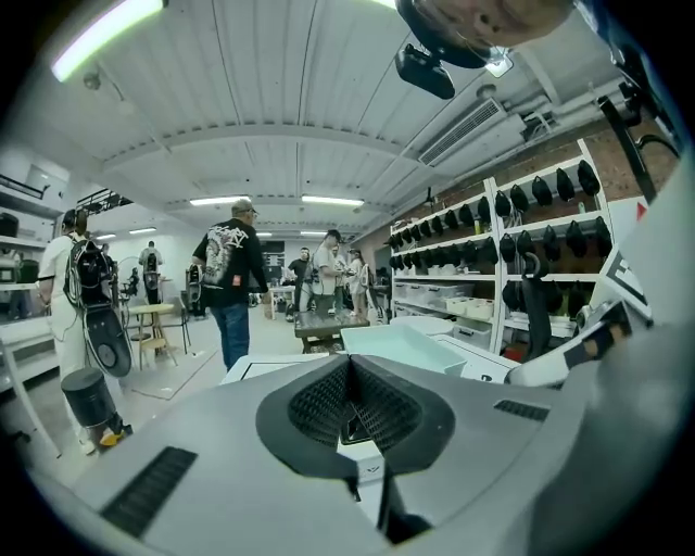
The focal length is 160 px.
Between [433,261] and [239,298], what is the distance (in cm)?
238.9

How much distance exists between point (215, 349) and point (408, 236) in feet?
12.491

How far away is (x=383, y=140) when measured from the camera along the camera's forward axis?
2.011m

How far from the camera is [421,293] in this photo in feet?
7.835

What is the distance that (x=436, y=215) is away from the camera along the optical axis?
6.964ft

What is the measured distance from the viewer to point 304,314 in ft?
5.795

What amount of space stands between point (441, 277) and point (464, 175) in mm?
1740

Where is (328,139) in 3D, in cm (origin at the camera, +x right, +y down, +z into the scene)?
(-24.2, -179.2, 179.7)

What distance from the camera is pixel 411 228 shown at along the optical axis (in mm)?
2673

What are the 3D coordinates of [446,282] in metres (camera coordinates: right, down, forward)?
(1.543, 0.121, 2.302)

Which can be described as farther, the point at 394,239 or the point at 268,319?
the point at 268,319

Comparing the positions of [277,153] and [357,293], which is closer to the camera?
[277,153]

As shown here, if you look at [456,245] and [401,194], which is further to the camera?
[401,194]

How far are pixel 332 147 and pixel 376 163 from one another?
857mm

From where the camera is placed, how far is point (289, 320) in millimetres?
3845

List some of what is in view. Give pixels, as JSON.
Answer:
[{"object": "pan", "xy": [396, 345]}]

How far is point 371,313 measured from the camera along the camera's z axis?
202.9 centimetres

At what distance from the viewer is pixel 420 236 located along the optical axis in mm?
2530
